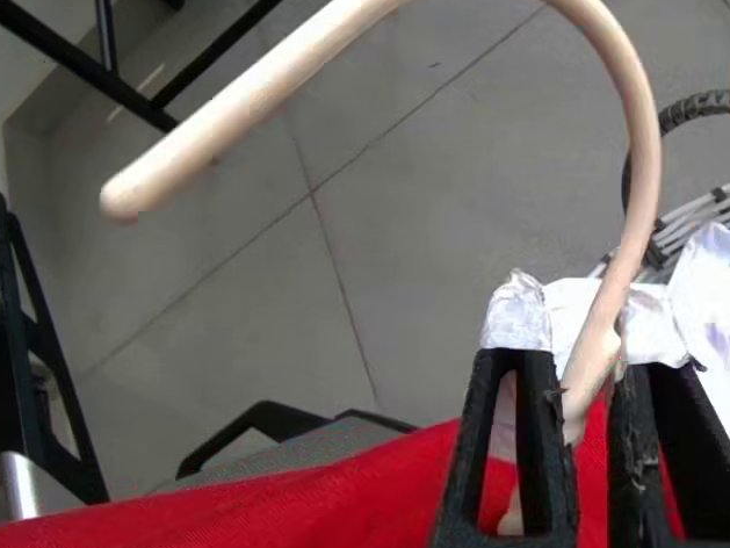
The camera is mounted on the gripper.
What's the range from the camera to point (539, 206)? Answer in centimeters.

91.4 cm

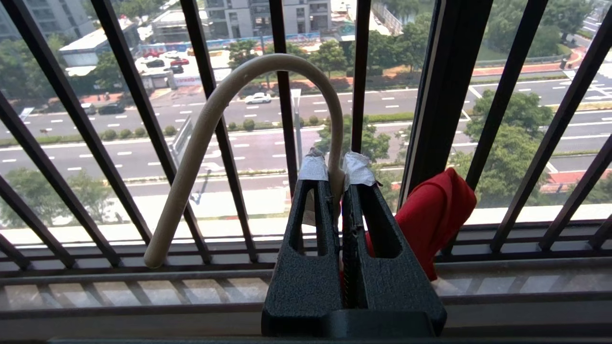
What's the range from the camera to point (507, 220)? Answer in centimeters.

76.8 cm

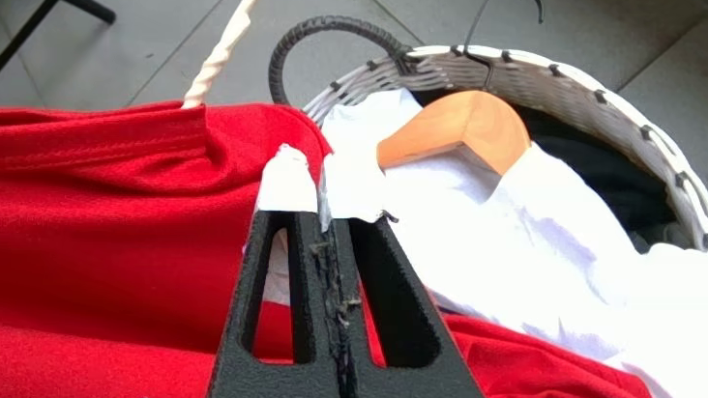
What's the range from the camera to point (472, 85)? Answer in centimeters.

56.4 cm

